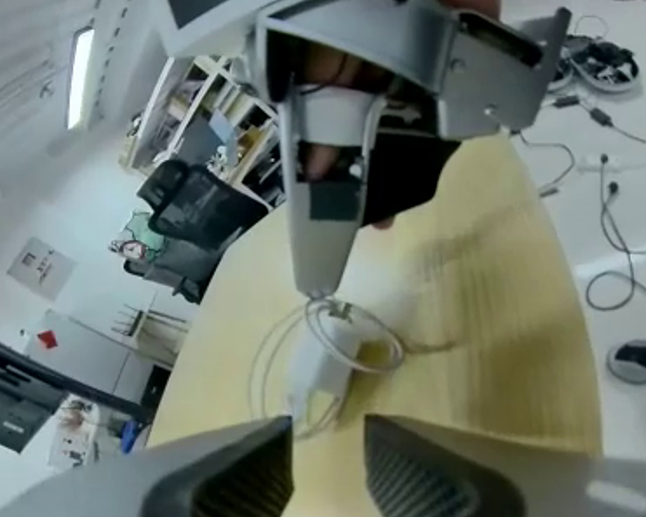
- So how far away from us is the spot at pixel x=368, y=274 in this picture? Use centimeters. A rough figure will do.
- approximately 21cm
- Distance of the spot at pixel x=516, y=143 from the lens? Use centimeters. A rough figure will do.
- approximately 114cm
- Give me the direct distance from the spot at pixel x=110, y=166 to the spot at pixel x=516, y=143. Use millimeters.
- approximately 4032mm
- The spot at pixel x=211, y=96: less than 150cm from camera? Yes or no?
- no
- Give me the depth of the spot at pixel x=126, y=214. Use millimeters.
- approximately 2684mm
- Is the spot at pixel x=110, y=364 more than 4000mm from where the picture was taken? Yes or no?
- no
